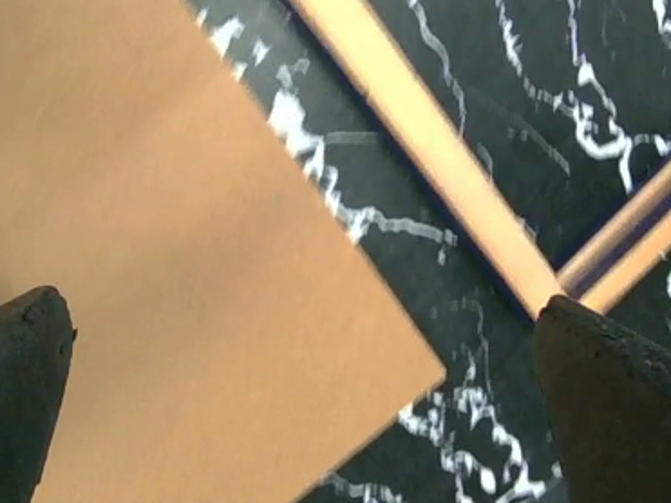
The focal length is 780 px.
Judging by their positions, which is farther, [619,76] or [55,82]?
[619,76]

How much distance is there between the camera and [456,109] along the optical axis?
10.94 inches

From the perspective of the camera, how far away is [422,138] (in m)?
0.273

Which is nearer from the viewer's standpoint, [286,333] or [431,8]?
[431,8]

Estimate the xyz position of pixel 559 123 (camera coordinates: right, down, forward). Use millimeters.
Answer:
(86, -49, 301)

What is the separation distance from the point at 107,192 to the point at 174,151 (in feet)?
0.078

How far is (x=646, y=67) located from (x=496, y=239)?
0.298 feet

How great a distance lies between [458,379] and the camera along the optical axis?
334 mm

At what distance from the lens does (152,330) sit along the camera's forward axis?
0.849 feet

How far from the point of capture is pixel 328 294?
283mm

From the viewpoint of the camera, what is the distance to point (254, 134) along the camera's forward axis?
246 millimetres

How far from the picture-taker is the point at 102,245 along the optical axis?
9.42 inches

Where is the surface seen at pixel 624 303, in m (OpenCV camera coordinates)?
(0.132, 0.023, 0.360)

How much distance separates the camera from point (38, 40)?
0.208 meters

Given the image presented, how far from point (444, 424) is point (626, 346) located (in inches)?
9.25

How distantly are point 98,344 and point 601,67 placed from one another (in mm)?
210

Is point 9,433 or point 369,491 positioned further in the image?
point 369,491

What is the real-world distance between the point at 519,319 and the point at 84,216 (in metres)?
0.188

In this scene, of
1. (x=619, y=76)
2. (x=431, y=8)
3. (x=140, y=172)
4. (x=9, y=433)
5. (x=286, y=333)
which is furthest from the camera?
(x=619, y=76)

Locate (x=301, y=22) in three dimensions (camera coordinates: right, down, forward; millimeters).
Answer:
(-11, -71, 240)

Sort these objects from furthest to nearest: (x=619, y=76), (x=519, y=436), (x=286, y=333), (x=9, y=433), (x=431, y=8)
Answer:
(x=519, y=436) → (x=619, y=76) → (x=286, y=333) → (x=431, y=8) → (x=9, y=433)

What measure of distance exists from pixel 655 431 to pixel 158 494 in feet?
0.734

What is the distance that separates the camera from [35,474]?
0.135 meters
